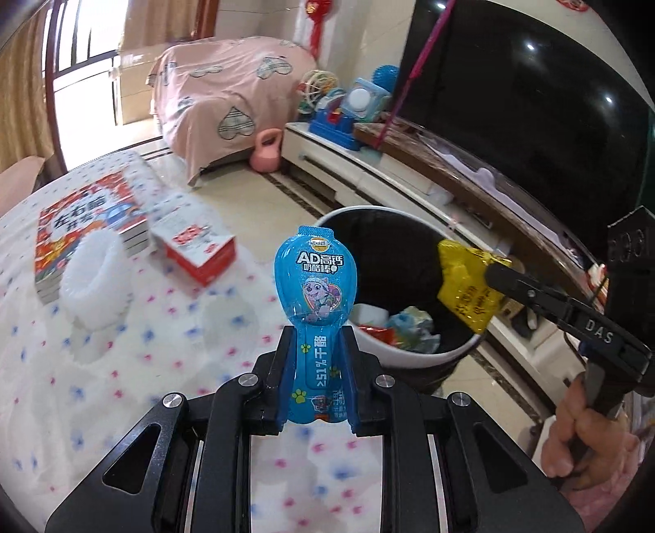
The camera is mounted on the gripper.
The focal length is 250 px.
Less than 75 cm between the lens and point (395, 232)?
yes
